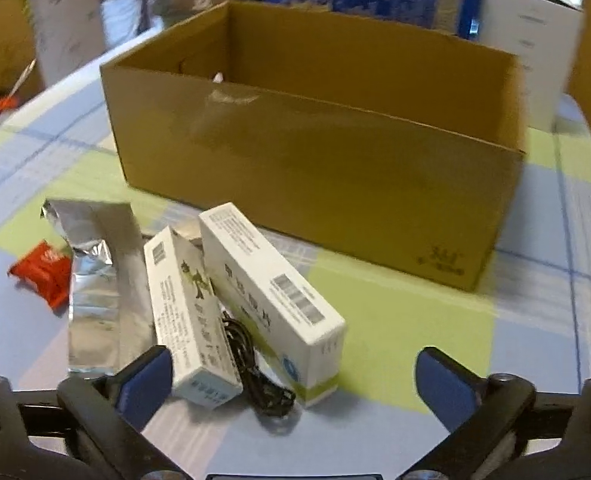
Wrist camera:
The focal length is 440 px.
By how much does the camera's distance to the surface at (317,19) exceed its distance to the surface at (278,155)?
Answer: Roughly 13 cm.
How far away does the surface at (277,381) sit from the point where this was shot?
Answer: The depth is 27 cm.
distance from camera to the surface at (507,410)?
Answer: I'd say 7 cm.
